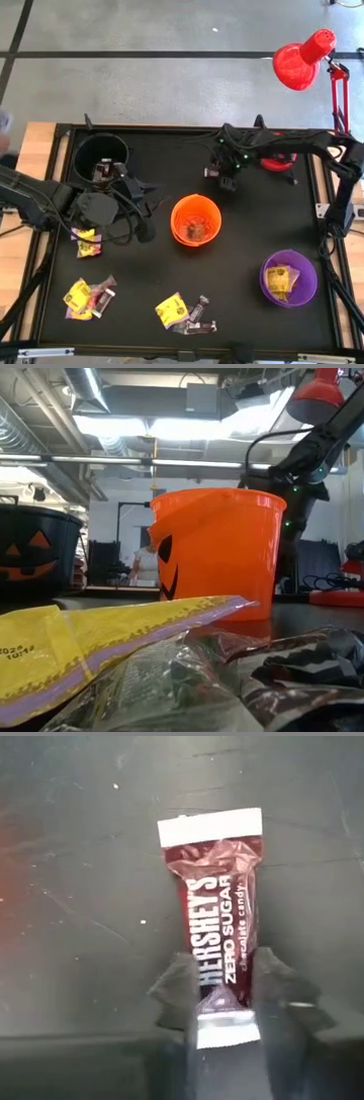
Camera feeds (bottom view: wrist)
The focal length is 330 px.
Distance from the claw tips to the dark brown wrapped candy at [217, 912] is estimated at 2.3 centimeters.
